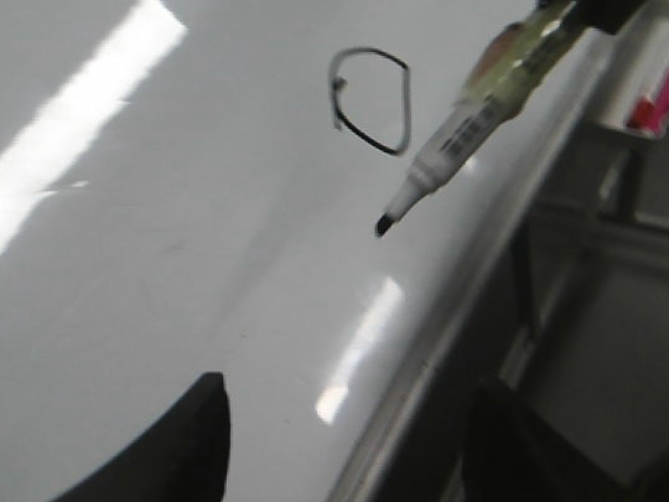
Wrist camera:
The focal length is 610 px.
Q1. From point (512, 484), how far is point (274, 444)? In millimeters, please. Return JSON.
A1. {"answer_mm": 204}

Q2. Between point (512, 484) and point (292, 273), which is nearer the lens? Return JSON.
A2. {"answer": "point (512, 484)"}

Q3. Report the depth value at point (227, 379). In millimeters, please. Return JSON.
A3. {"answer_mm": 281}

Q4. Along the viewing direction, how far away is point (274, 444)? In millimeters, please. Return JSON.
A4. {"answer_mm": 280}

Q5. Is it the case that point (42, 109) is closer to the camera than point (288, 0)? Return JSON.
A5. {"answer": true}

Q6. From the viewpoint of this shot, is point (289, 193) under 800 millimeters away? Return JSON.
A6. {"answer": true}

